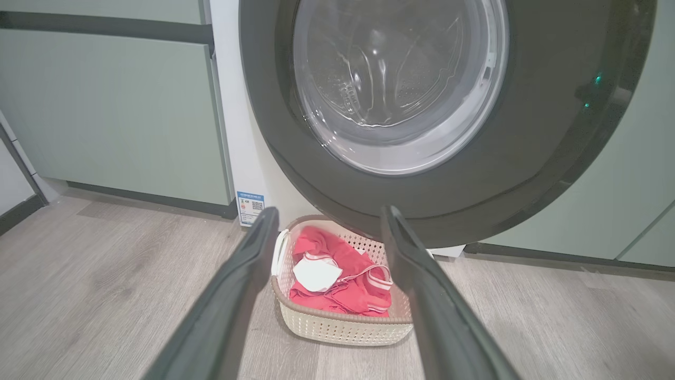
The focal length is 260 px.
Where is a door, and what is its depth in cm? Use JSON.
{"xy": [528, 174], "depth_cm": 25.9}
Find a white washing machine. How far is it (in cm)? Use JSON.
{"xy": [234, 132], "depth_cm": 54.2}
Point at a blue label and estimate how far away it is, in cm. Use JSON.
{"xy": [251, 206], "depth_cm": 66.9}
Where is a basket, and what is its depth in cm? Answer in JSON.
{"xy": [343, 328], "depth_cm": 44.5}
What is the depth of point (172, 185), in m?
0.670
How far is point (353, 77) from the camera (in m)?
0.489
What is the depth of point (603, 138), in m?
0.205
